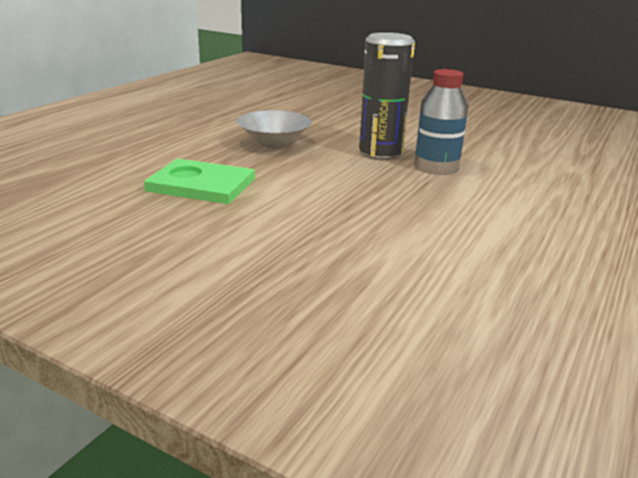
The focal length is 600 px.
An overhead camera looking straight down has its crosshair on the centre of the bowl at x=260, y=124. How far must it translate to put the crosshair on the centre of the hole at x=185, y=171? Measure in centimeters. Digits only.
15.1
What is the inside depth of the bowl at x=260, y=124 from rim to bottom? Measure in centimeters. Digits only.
2.5
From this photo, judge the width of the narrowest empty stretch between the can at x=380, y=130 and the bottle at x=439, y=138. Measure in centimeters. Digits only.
2.0
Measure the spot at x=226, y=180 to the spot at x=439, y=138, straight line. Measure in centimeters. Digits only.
22.9
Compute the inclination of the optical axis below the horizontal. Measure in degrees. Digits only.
28
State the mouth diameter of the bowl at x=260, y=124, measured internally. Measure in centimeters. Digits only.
8.7
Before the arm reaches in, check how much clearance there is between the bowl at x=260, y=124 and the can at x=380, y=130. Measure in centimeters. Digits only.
5.9
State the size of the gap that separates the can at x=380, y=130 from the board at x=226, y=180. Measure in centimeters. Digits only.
14.1
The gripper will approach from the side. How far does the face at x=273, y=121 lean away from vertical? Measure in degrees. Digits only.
45
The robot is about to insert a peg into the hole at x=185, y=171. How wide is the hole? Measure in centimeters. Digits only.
3.4
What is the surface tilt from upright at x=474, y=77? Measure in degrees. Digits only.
0
